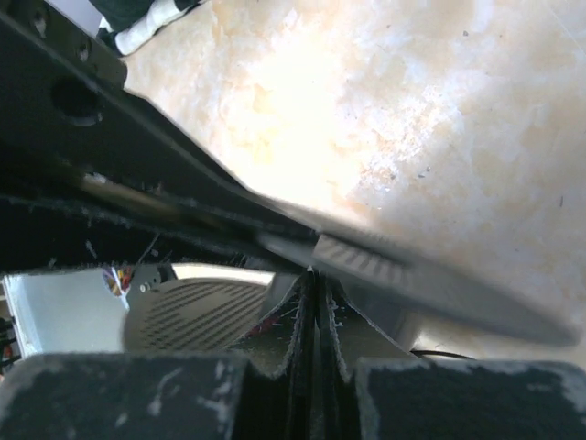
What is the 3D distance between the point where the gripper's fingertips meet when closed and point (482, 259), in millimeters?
160

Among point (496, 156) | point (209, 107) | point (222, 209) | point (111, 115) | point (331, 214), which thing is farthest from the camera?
point (209, 107)

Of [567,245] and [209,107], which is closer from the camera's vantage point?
[567,245]

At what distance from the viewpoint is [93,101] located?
8.0 centimetres

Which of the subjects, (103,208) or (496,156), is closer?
(103,208)

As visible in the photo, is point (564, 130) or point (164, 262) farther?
point (564, 130)

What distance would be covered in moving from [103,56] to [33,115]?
0.059 meters

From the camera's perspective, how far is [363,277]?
115 mm

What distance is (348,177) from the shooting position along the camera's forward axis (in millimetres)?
330

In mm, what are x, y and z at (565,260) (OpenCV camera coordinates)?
(164, 25, 223)

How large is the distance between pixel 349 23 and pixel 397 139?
0.364 feet

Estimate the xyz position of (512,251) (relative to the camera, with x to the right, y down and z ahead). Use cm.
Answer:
(14.2, 2.0, 24.3)

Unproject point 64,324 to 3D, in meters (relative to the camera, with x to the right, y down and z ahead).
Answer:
(-0.408, 0.188, 0.744)

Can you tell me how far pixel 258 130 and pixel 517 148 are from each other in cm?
24.4

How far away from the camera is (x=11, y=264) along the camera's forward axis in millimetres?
80

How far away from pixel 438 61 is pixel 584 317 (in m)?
0.193

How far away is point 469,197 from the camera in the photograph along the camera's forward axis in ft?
0.857

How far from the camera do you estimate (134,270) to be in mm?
563

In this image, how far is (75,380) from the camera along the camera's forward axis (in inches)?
1.31

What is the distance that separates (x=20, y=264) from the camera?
8.1 centimetres

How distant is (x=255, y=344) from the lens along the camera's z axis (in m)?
0.080

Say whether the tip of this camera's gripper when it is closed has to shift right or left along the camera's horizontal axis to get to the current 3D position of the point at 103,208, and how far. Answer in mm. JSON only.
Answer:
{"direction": "left", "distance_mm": 50}

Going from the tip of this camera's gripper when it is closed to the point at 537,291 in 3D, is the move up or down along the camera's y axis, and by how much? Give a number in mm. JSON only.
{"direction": "down", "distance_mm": 24}

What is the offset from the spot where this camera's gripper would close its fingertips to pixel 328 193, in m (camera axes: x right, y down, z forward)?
(0.022, -0.044, 0.195)

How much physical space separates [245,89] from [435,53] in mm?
204

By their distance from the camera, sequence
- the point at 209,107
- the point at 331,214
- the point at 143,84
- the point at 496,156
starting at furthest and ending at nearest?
the point at 143,84, the point at 209,107, the point at 331,214, the point at 496,156
